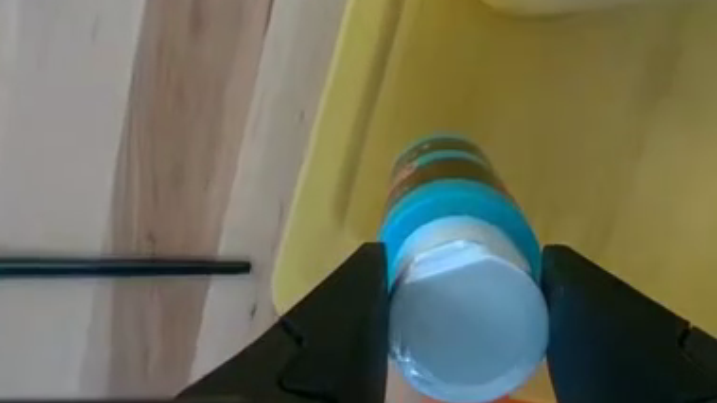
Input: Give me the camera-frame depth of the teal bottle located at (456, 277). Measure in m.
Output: Depth: 0.096 metres.
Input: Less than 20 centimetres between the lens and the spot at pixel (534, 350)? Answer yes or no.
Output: Yes.
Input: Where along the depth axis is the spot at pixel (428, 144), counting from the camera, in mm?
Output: It's roughly 170 millimetres from the lens.
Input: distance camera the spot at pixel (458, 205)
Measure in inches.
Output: Roughly 4.6 inches from the viewpoint.
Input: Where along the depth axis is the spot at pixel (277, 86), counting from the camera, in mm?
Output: Roughly 224 millimetres from the viewpoint.
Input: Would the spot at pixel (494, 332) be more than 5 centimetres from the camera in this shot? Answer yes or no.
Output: Yes.
